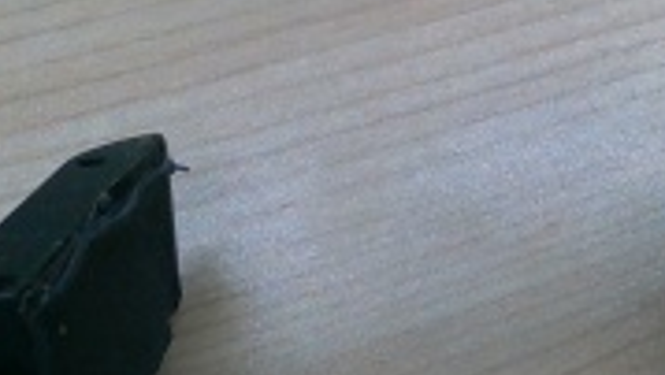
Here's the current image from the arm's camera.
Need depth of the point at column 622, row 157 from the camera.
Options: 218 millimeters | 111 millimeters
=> 111 millimeters
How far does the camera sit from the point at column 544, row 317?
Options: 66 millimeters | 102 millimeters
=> 102 millimeters
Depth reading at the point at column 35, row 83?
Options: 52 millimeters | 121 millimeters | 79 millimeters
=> 121 millimeters
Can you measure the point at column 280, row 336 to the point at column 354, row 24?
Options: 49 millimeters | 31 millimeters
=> 49 millimeters
